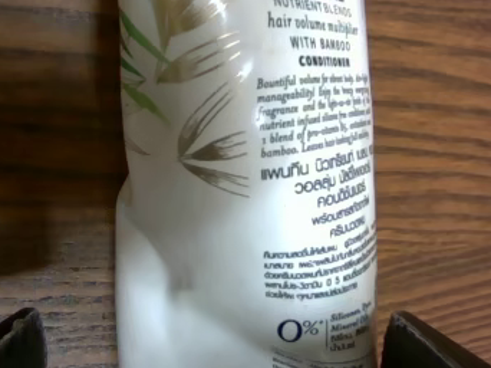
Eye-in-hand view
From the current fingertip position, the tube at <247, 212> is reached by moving 0.2 in to the right, 1.2 in up and 0.1 in back.
